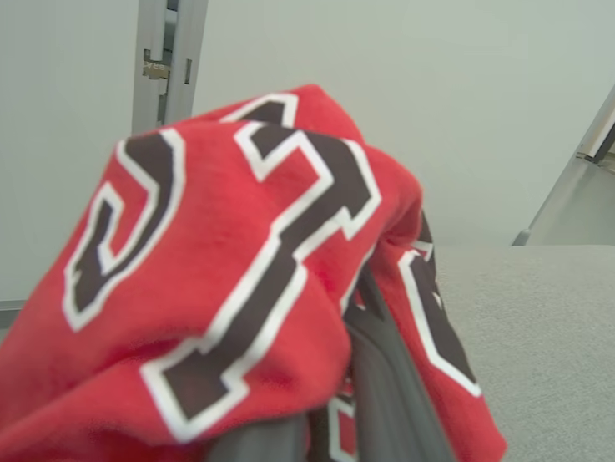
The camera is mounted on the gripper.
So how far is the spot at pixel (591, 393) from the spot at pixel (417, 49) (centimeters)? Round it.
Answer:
The distance is about 58 cm.
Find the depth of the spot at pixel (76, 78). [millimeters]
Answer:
It's about 542 mm away.
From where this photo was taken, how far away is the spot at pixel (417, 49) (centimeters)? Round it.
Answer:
The camera is 71 cm from the spot at pixel (417, 49).
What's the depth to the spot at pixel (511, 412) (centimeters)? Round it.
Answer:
It's roughly 35 cm from the lens.
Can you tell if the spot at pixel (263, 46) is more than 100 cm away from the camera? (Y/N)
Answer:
N.
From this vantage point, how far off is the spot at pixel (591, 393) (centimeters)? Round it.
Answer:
The camera is 40 cm from the spot at pixel (591, 393).
